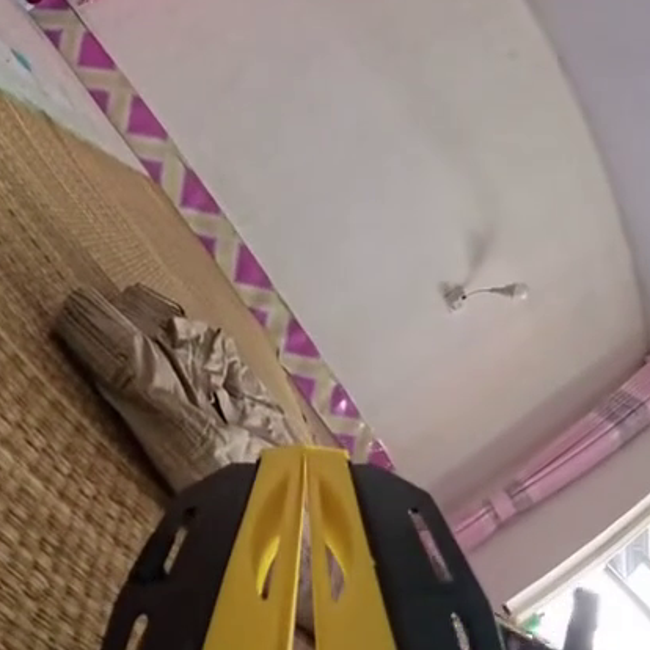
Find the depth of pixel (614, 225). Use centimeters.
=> I'd say 294 centimetres.
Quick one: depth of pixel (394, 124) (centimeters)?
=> It's roughly 240 centimetres from the lens.
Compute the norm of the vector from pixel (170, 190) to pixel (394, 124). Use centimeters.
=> roughly 124 centimetres
